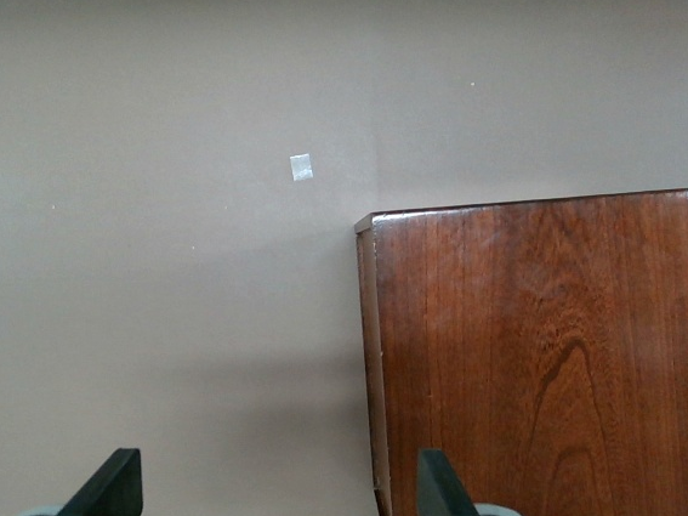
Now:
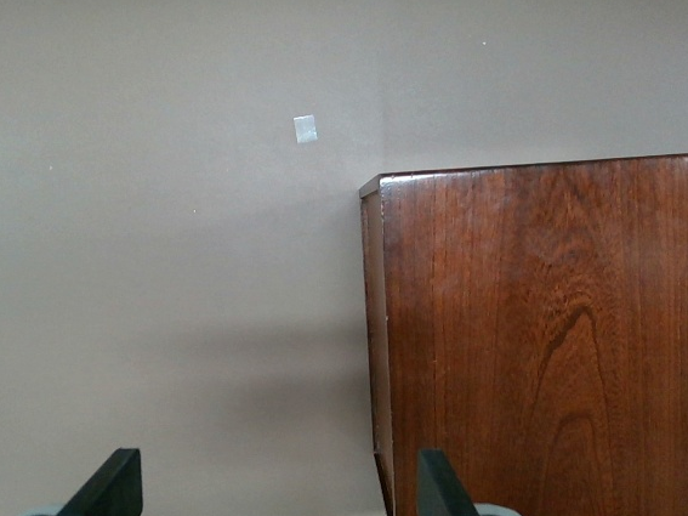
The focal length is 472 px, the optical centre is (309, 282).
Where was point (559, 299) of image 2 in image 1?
[552, 332]
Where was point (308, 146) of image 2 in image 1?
[304, 183]
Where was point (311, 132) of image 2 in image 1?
[306, 171]
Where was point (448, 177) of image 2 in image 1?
[438, 215]
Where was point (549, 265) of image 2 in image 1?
[540, 299]
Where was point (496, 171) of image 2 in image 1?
[485, 209]
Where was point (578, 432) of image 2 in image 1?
[576, 467]
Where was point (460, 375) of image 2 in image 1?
[456, 410]
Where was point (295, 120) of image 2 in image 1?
[291, 159]
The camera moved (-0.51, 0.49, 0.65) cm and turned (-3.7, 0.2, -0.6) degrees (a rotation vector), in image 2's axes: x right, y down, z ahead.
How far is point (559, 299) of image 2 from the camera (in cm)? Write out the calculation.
Same point in image 1: (552, 332)
Lens distortion: small
Without the rotation = (552, 332) rotated by (3.7, -0.2, 0.6) degrees = (548, 304)
Parallax in x = 548 − 559 = -11 px
Pixels from centre = 548 − 309 = 239 px
Depth = (focal length × move right − pixels from centre × move ahead) ÷ parallax = (472 × (-0.51) − 239 × 0.65) ÷ (-11) = (-240.72 − 155.35) ÷ (-11) = -396.07 ÷ (-11) = 36.0 cm
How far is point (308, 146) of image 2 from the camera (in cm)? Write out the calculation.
Same point in image 1: (304, 183)
Lens distortion: small
Without the rotation = (304, 183) rotated by (3.7, -0.2, 0.6) degrees = (303, 151)
Parallax in x = 303 − 308 = -5 px, too small to triangulate
Estimated depth ≈ 55.9 cm
